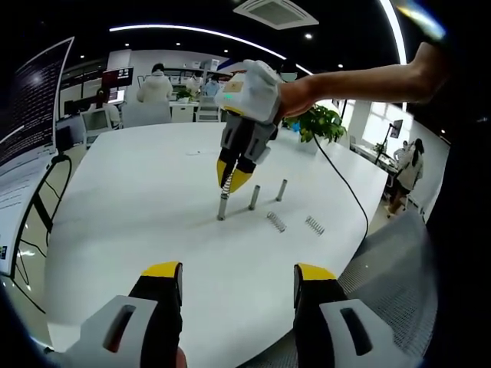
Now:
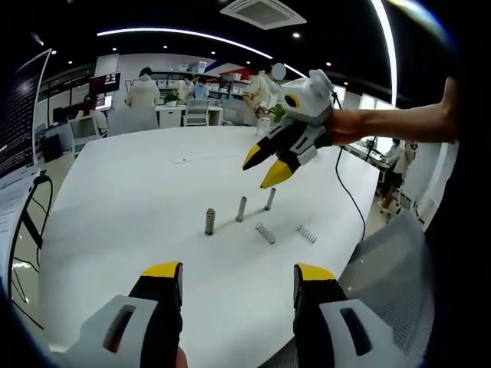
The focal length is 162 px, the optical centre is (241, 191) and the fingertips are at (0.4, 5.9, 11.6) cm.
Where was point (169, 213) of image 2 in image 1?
[181, 200]
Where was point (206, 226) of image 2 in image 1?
[219, 211]
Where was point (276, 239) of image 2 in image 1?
[286, 227]
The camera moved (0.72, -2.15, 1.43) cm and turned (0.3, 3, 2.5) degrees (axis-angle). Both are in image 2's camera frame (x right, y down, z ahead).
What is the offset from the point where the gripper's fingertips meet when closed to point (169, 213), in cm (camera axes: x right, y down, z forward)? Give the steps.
In image 1: (181, 200)
Lens distortion: too large to triangulate
Depth by eye ≈ 32.5 cm
Right of the camera ≈ -15.7 cm
Down from the camera ≈ 4.8 cm
From the fingertips = (right, down, depth) - fingertips = (-15.7, 4.8, 32.5) - (0.4, 5.9, 11.6) = (-16.1, -1.1, 20.9) cm
Would closing now pinch that exact spot? no
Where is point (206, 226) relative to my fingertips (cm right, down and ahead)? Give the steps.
In image 1: (219, 211)
Lens distortion: small
Without the rotation = (219, 211) rotated by (-0.3, -3, -2.5) degrees = (211, 213)
Disparity in y = 213 - 226 = -13 px
Pixels from centre = 213 - 191 = 22 px
Depth = (focal length * move down - pixels from centre * move ahead) / disparity = (162 * (-2.15) - 22 * 1.43) / (-13) = (-348.3 - 31.46) / (-13) = -379.76 / (-13) = 29.2 cm
Right of the camera ≈ -6.5 cm
Down from the camera ≈ 6.5 cm
From the fingertips = (right, down, depth) - fingertips = (-6.5, 6.5, 29.2) - (0.4, 5.9, 11.6) = (-6.9, 0.6, 17.6) cm
Would closing now pinch that exact spot? no
